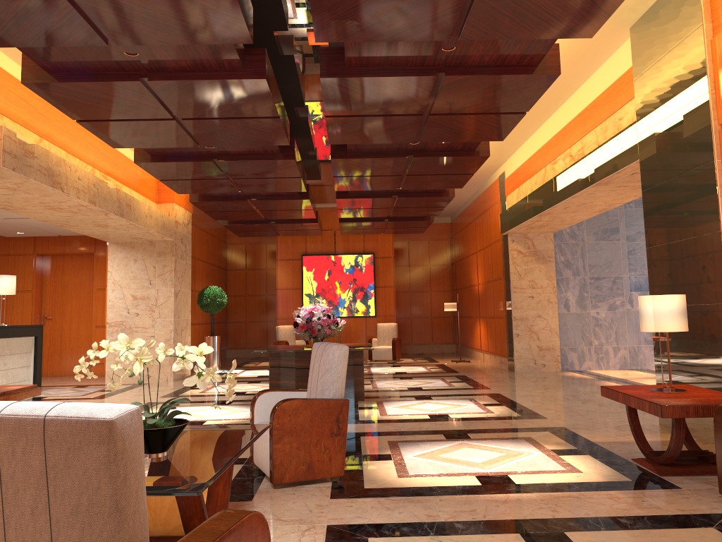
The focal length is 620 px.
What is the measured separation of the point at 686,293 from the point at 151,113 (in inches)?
216

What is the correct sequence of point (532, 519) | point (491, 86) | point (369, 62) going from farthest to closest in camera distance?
point (491, 86) → point (369, 62) → point (532, 519)

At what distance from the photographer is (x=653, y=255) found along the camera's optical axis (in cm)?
631

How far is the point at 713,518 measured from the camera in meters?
3.48

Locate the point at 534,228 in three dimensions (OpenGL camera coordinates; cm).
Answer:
(328, 33, -1181)

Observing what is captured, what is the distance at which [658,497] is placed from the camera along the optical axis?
3.88 metres

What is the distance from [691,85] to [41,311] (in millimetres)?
13292

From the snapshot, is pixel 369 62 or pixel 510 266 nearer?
pixel 369 62

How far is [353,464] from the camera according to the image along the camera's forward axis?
4.96 m

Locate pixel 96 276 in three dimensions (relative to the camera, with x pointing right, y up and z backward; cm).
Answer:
(-574, -66, -1357)

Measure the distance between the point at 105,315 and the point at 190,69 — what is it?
26.5ft

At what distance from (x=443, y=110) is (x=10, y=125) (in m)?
4.89

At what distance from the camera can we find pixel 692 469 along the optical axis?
445 centimetres

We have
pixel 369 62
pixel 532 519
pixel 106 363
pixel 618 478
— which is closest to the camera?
pixel 532 519

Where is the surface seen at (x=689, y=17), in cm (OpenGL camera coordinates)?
(293, 203, -557)

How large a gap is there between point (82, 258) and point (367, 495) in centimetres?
1179

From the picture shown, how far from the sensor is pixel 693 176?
219 inches

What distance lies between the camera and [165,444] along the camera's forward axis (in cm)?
309

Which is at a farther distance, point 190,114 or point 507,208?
point 507,208

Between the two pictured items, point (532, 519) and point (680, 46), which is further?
point (680, 46)

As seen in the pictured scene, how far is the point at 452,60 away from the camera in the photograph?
549 cm

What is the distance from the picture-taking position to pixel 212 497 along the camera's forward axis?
3411 millimetres

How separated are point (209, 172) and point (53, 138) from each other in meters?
2.06
